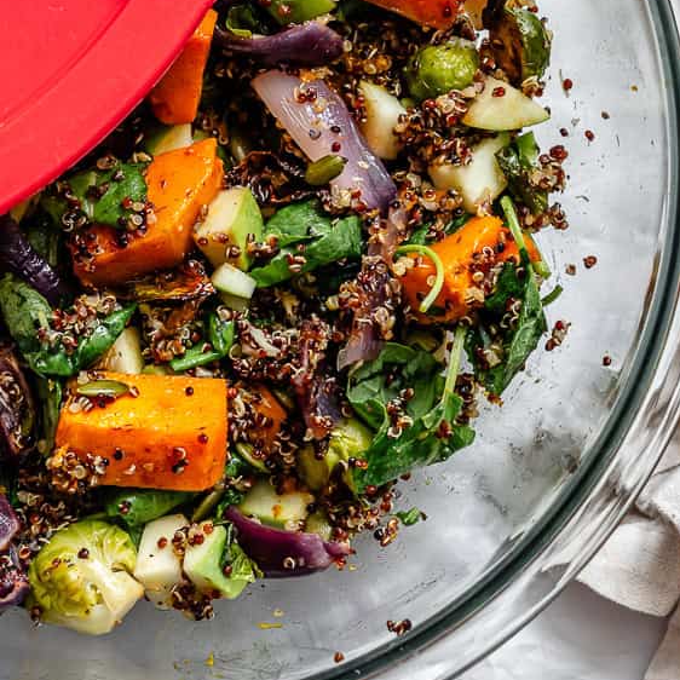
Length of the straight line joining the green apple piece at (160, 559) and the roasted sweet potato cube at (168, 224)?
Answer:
~3.1 inches
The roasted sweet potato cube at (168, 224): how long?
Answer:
~1.6 inches
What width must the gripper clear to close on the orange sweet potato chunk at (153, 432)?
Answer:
~1.0 inches
